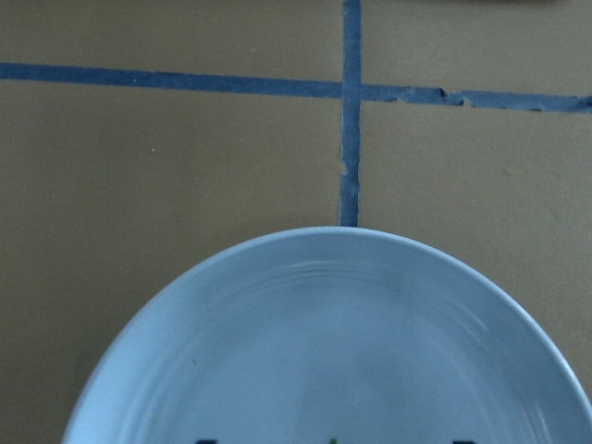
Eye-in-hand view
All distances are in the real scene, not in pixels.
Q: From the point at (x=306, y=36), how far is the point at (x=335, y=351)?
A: 16.6cm
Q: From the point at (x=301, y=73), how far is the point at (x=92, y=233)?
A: 13.3cm
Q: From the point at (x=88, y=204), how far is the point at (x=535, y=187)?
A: 22.0cm
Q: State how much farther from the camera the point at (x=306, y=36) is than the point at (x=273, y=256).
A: 5.3cm
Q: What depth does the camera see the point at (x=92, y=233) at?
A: 20.2cm
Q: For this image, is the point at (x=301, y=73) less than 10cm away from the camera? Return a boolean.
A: False
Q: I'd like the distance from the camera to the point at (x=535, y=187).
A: 21.4cm
